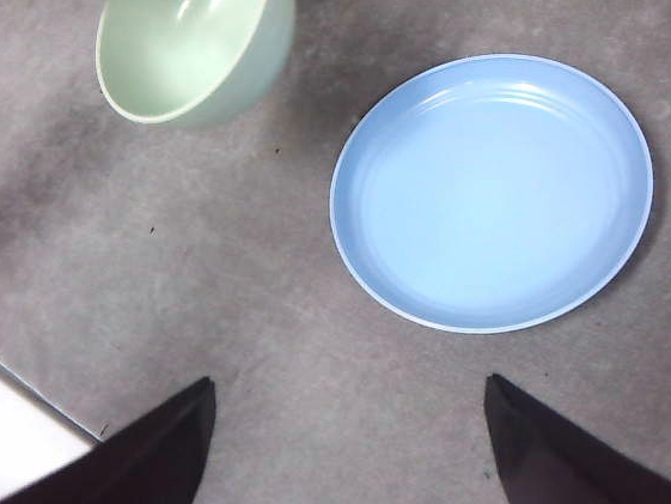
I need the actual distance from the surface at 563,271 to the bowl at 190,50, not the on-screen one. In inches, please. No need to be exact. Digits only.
11
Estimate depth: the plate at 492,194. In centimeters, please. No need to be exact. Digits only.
36
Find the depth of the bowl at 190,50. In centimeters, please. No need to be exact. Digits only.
37
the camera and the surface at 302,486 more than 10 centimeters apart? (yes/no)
yes
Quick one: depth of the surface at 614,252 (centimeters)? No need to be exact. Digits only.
31
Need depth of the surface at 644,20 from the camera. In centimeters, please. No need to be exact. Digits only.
38
